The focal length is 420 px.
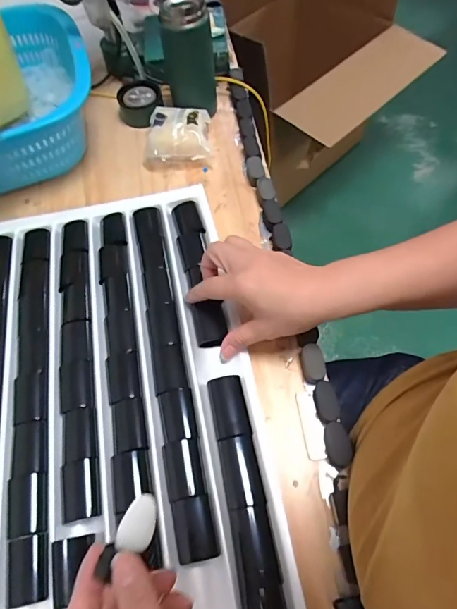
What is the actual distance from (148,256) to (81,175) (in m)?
0.19

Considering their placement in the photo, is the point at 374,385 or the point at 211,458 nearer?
the point at 211,458

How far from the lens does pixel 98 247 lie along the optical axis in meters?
0.49

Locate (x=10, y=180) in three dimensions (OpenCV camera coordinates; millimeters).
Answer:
(-279, -159, 536)

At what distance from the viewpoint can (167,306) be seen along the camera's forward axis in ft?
1.45

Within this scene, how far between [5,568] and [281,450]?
244 millimetres

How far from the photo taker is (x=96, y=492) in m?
0.36

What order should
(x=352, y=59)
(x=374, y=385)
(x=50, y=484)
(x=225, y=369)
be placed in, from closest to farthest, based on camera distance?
(x=50, y=484)
(x=225, y=369)
(x=374, y=385)
(x=352, y=59)

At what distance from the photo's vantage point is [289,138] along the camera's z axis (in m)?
1.02

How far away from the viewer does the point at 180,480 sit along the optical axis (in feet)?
1.17

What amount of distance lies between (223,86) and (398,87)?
107.9 centimetres

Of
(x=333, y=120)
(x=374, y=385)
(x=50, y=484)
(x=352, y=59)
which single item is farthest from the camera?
(x=333, y=120)

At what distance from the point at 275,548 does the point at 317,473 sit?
7.3cm

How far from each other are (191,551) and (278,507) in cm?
7.9

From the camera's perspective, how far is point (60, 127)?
0.50 metres

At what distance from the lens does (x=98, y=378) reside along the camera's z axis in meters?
0.41

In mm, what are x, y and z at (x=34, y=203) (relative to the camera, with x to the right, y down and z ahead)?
(-257, -134, 555)

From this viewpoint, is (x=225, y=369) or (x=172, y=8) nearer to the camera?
(x=225, y=369)

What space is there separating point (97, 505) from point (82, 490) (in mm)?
18

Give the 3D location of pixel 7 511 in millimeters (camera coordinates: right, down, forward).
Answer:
(-187, 175, 355)

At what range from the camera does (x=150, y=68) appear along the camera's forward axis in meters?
0.63

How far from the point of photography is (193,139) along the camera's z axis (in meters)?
0.54
